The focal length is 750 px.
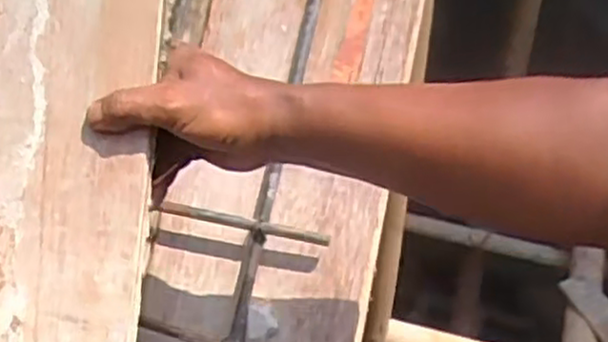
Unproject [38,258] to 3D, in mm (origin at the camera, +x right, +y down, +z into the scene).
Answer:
(-170, 56, 491)

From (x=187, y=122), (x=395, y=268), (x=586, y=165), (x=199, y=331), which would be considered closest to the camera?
(x=586, y=165)

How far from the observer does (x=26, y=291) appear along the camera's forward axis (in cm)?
49.5

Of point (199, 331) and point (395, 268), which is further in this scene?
point (395, 268)

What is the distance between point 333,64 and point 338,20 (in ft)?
0.14

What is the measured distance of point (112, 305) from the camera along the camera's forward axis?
0.48 m

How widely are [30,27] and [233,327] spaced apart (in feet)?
0.91

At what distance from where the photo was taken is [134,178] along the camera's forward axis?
47.2 centimetres

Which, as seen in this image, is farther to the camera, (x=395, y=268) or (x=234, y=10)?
(x=395, y=268)

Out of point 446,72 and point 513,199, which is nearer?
point 513,199

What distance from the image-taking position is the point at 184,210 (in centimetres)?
62.5

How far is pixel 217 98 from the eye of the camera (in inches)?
17.89

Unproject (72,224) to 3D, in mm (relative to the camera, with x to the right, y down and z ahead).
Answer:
(-146, 34, 483)

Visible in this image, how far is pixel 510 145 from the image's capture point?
1.275 ft

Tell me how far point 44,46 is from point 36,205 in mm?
102

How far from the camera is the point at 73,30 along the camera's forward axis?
47.8 centimetres

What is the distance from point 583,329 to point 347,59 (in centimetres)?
133.1

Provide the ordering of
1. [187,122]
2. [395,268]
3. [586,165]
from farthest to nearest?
[395,268] → [187,122] → [586,165]

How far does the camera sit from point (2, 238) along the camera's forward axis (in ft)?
1.64

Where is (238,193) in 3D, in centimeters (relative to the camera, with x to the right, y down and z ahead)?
(-5.6, 2.0, 65.4)

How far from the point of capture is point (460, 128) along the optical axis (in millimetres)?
402

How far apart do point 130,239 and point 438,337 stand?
4.679ft

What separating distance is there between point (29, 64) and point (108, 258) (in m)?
0.14
